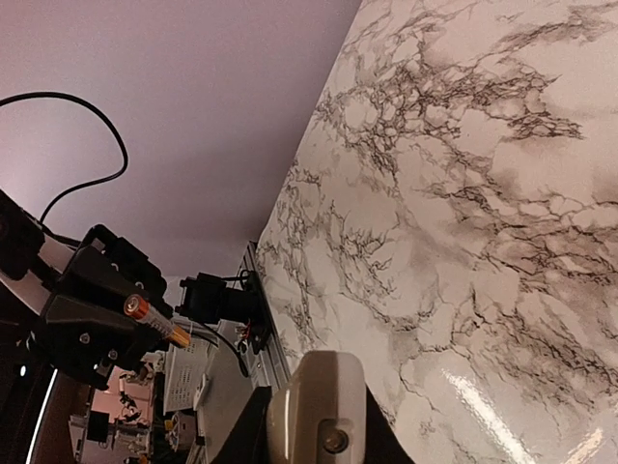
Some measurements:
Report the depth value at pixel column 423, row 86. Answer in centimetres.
33.4 cm.
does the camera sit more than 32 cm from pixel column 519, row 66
No.
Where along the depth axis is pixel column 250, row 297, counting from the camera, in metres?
0.609 m.
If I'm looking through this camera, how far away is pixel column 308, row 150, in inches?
24.0 in.
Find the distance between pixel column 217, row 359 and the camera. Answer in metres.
0.804 m.
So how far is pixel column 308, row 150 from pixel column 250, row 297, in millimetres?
294 mm.
